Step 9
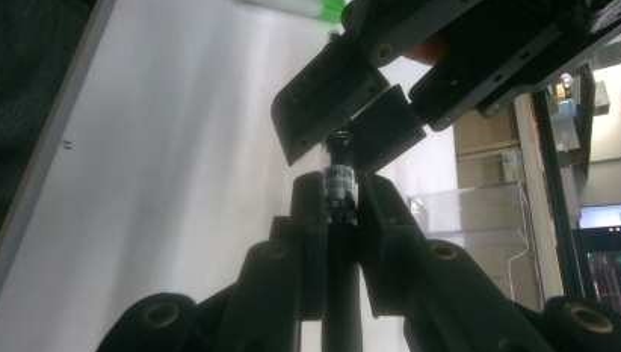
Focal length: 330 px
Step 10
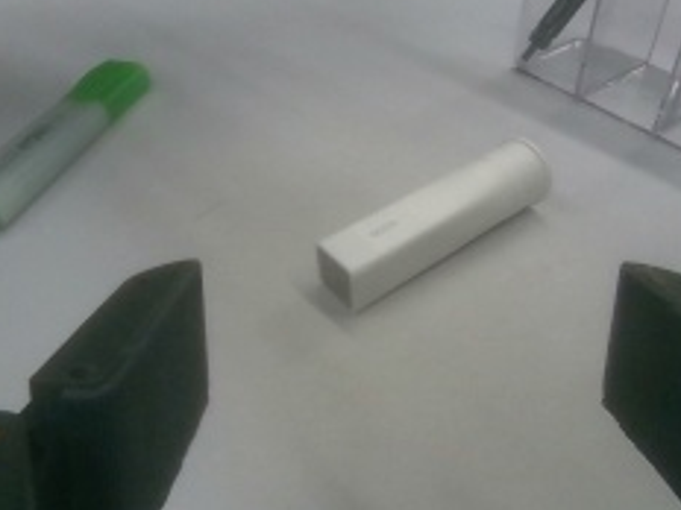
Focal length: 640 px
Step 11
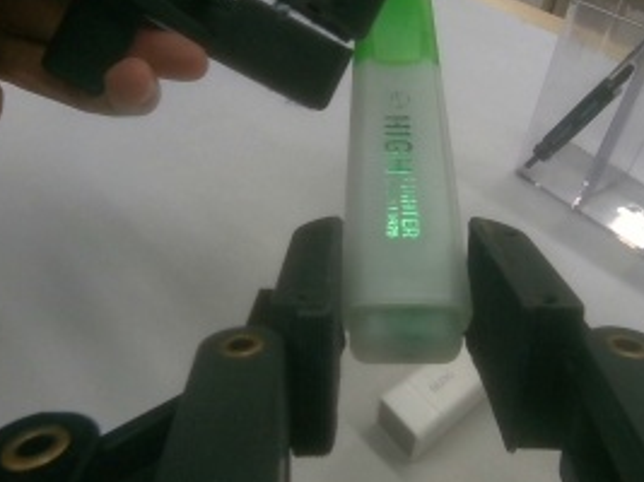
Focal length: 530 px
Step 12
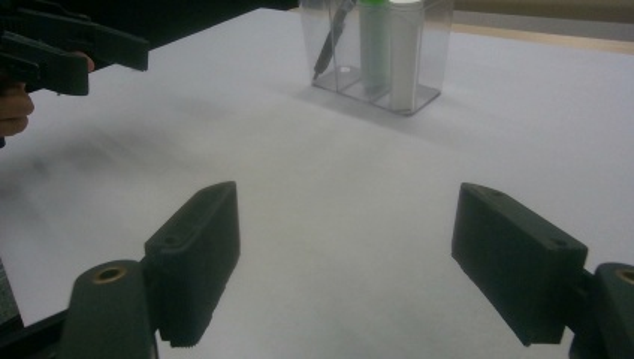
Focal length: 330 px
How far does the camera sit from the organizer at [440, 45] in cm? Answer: Estimated at 26.9 cm.
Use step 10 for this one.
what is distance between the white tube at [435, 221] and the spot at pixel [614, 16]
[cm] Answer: Looks like 13.4 cm.
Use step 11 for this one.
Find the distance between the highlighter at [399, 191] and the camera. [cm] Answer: Maybe 9.1 cm.
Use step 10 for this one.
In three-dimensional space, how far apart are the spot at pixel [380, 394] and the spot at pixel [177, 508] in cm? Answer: Close to 6.2 cm.
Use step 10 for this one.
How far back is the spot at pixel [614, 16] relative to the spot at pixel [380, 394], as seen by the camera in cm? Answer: 8.0 cm behind.
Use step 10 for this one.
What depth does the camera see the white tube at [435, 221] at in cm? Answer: It's about 20.8 cm away.
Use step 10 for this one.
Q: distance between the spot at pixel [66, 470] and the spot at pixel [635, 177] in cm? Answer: I get 24.7 cm.
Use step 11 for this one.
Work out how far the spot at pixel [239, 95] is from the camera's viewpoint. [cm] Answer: Its depth is about 34.6 cm.
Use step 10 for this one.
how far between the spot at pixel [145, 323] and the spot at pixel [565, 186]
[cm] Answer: My estimate is 21.2 cm.
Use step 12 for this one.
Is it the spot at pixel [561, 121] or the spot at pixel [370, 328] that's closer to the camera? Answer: The spot at pixel [370, 328] is closer.
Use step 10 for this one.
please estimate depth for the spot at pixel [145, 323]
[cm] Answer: It's roughly 7.9 cm from the lens.
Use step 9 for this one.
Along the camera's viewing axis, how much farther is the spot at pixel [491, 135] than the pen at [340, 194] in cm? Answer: The spot at pixel [491, 135] is farther by 156.3 cm.
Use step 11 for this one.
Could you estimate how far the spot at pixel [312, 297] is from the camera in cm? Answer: Maybe 7.3 cm.
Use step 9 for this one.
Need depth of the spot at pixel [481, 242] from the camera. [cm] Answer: Close to 28.2 cm.
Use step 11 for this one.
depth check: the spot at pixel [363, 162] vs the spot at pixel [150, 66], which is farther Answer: I think the spot at pixel [150, 66].
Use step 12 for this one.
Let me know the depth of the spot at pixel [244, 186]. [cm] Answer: I'd say 24.2 cm.
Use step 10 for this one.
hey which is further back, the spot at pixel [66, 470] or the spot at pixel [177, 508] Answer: That's the spot at pixel [177, 508].
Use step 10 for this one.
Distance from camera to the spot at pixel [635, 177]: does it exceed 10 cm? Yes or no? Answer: yes
